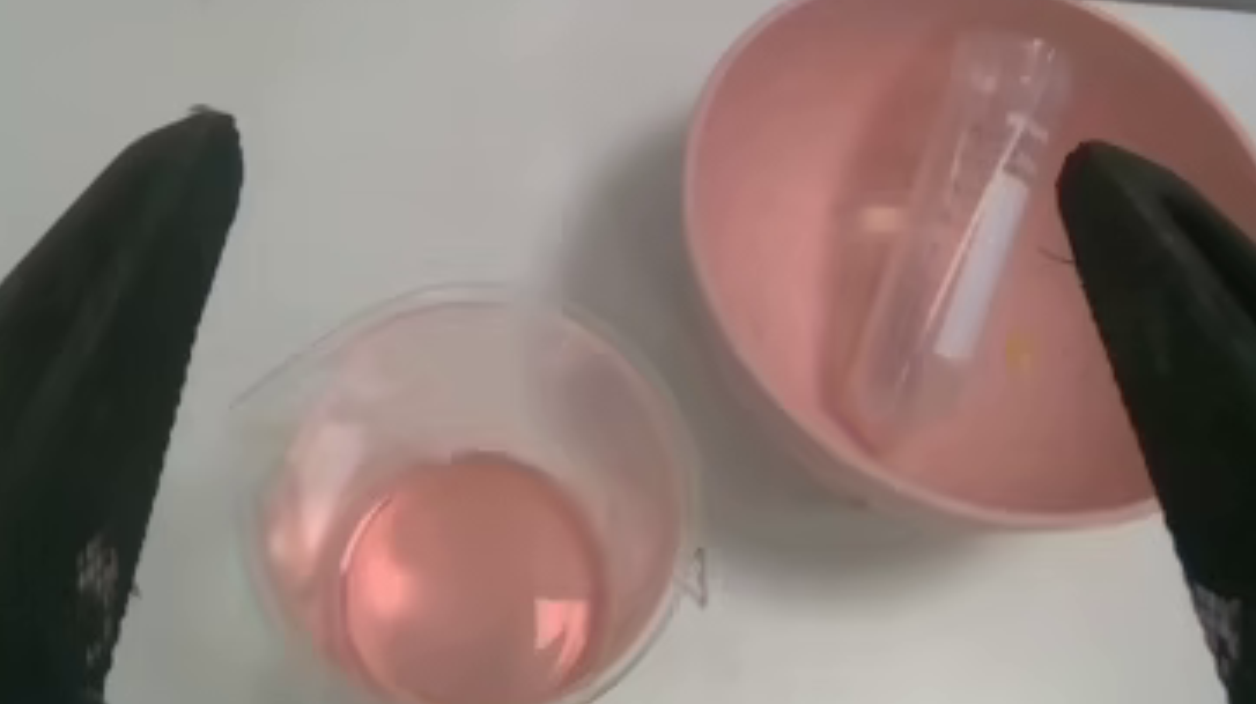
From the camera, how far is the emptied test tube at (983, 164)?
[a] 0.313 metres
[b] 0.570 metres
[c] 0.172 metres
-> a
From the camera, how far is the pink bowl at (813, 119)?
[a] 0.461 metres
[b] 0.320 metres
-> b
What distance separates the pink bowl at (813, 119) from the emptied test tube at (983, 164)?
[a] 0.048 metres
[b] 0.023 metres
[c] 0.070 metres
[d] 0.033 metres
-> a
